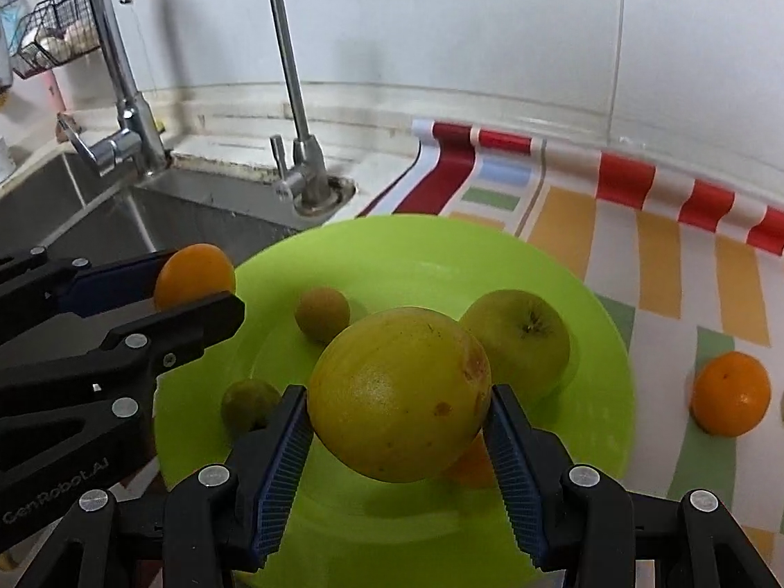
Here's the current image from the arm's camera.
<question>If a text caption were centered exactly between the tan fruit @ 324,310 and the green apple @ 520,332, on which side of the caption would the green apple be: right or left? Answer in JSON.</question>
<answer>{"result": "right"}</answer>
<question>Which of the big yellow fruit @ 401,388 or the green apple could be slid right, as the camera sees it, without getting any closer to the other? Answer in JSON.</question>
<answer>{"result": "the green apple"}</answer>
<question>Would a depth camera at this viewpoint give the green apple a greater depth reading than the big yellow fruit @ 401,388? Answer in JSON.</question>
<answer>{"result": "yes"}</answer>
